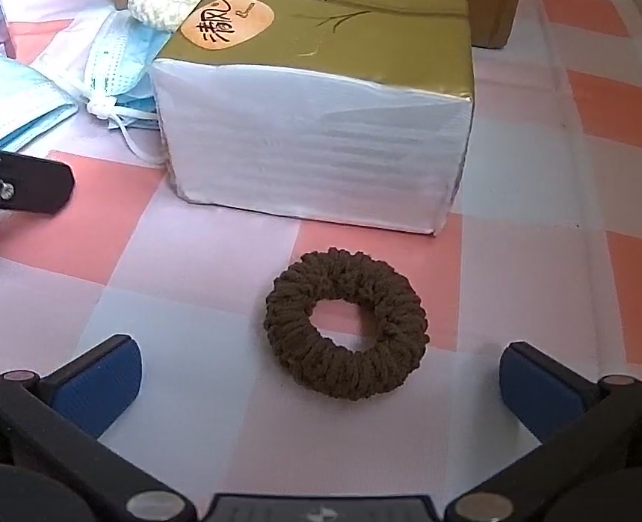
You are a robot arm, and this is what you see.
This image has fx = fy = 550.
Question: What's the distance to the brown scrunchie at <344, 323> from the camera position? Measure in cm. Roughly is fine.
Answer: 16 centimeters.

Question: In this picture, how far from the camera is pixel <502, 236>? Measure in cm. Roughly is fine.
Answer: 19 centimeters.

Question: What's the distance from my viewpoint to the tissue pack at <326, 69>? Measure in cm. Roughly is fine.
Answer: 15 centimeters.

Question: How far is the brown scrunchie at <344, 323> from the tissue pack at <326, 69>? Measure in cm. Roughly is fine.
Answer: 7 centimeters.

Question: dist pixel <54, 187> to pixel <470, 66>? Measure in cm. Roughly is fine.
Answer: 14 centimeters.

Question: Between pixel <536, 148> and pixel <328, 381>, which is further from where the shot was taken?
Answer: Pixel <536, 148>.

